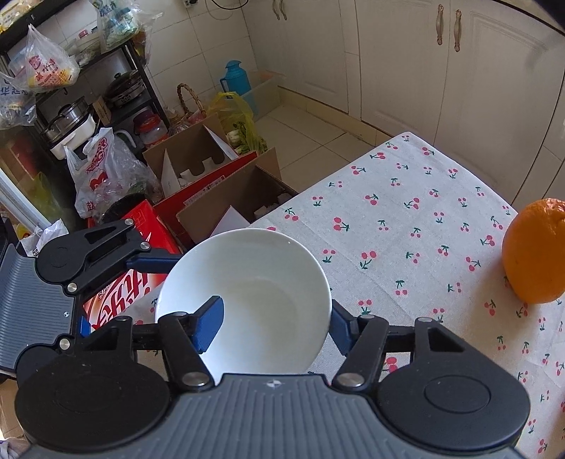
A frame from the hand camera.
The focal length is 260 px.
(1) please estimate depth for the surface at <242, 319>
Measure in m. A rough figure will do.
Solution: Looks like 0.16m.
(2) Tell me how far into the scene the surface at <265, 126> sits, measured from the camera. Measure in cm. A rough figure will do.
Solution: Approximately 136cm.
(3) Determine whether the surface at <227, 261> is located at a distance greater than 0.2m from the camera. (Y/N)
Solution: N
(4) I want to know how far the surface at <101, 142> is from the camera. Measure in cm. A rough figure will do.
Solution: Somewhere near 79cm.
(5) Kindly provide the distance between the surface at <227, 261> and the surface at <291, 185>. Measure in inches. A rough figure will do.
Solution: Straight line: 37in.
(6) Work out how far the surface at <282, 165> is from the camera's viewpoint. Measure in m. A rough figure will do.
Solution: Close to 1.15m.
